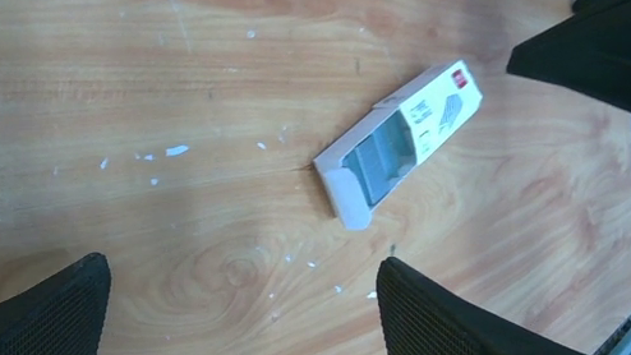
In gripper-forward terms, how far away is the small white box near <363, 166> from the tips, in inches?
2.8 in.
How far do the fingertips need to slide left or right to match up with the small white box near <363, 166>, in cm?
4.8 cm to the right.
